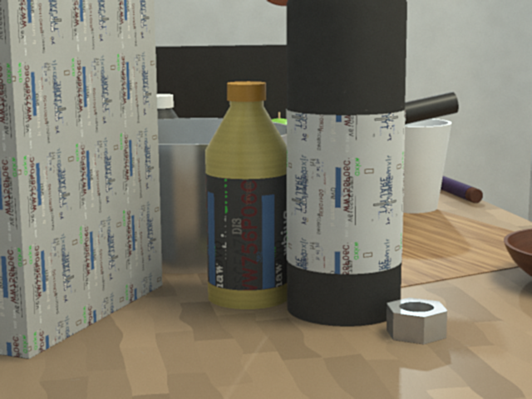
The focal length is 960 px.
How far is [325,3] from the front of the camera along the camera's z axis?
65.8cm

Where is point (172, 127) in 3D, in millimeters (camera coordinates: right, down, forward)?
(-99, -76, 1007)

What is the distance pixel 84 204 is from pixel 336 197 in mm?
181

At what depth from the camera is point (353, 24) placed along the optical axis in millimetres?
657

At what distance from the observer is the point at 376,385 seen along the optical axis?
0.594 m

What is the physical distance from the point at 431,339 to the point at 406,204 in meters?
0.425

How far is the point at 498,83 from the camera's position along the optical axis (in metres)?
3.847

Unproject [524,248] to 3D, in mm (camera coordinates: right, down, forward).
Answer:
(228, 44, 843)

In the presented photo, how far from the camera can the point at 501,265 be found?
2.827ft

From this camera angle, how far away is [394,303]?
68.9 centimetres

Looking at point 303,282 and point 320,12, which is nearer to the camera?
point 320,12

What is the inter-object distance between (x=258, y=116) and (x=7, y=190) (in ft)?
0.668

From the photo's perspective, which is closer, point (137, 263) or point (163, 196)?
point (137, 263)

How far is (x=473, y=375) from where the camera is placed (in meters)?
0.609

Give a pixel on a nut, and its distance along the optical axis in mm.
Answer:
(416,321), 663 mm

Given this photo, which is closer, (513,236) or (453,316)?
(453,316)

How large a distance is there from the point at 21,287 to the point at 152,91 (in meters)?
0.212

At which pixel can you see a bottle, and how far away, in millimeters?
(246, 204), 725 millimeters

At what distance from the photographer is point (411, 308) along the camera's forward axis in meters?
0.695
